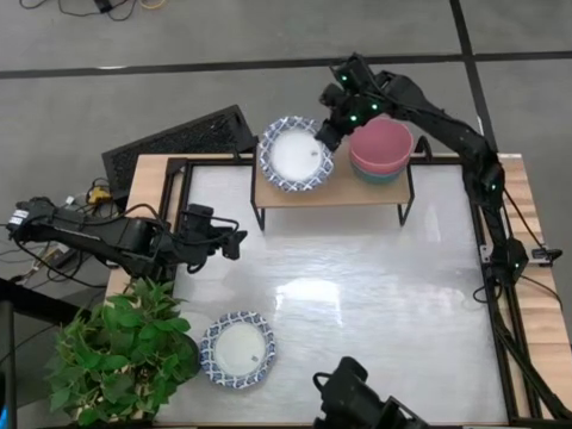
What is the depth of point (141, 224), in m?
0.712
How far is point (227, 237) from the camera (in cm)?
78.0
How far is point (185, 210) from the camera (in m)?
0.810
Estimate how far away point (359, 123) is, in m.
0.845
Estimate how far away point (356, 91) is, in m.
0.789
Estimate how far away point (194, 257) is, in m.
0.700
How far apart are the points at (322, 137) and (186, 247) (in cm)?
36.1
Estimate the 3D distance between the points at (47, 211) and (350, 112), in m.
0.632
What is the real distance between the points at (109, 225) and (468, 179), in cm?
69.8
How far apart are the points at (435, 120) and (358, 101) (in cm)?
17.9
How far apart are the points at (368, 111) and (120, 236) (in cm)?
54.9
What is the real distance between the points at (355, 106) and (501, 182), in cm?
34.4
